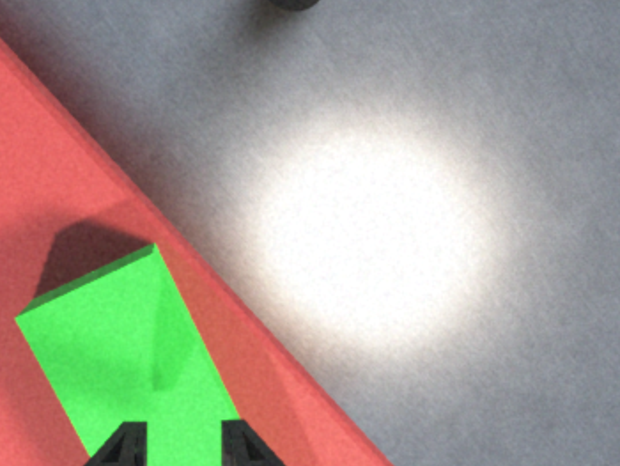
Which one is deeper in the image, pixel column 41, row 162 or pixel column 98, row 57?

pixel column 98, row 57

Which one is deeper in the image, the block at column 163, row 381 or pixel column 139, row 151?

pixel column 139, row 151

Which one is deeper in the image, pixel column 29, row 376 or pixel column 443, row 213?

pixel column 443, row 213

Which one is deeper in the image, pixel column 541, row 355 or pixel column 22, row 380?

pixel column 541, row 355

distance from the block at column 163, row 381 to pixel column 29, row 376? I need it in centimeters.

4 cm

